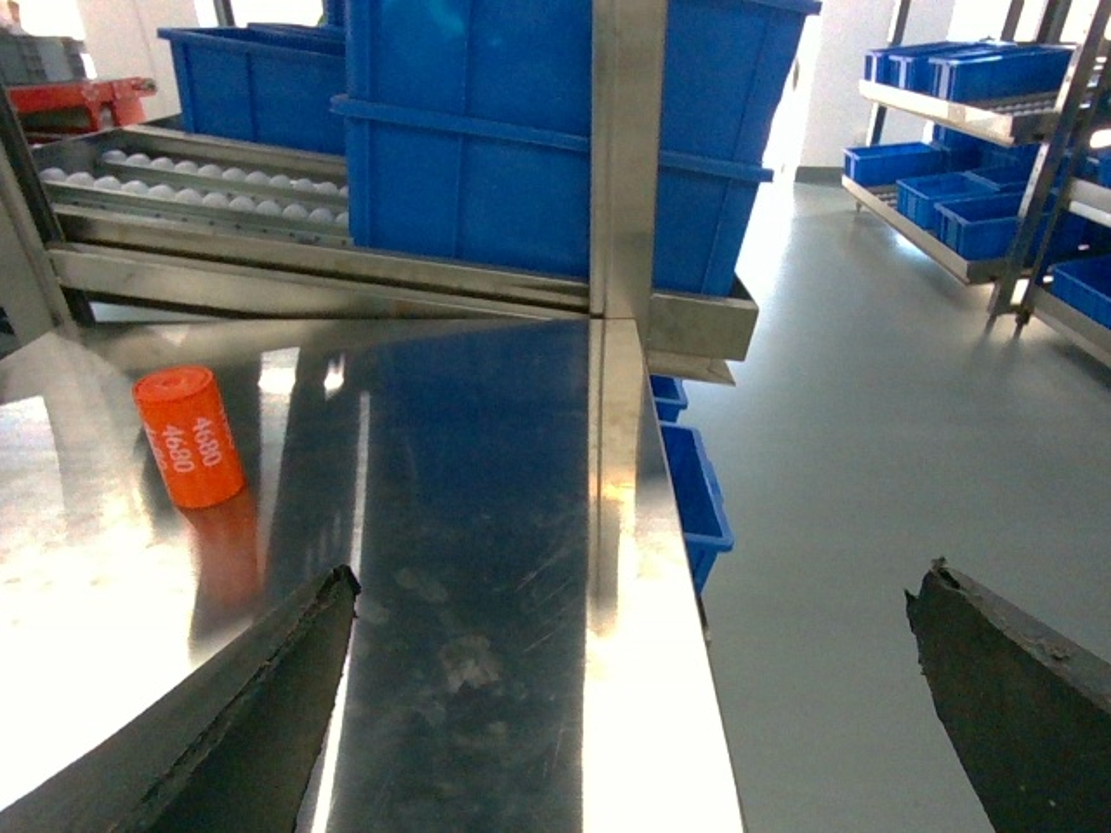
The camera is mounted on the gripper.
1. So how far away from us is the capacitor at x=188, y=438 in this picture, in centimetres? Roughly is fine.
43
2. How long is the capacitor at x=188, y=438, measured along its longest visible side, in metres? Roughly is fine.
0.09
